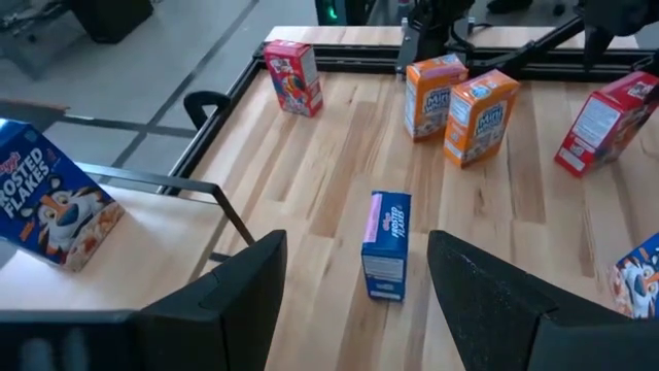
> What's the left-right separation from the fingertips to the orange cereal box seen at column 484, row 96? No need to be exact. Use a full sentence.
Measured sideways from the fingers, the position of the orange cereal box seen at column 484, row 96 is 0.18 m to the right.
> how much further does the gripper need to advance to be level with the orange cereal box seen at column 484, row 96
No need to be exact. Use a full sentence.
In the pointing direction, the distance still to close between the jaws and the orange cereal box seen at column 484, row 96 is 0.33 m.
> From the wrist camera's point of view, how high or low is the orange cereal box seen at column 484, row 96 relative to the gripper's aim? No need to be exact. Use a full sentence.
The TCP, moving up or down in the tool frame to center on the orange cereal box seen at column 484, row 96, needs to go 0.02 m up.
